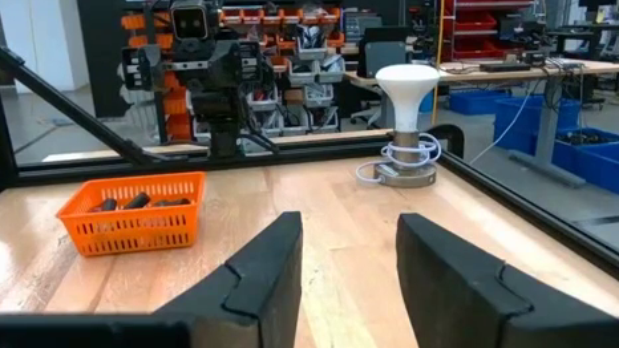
the orange tray at (148, 229) width, estimated	0.142 m
the orange tray at (148, 229) z-depth	0.474 m
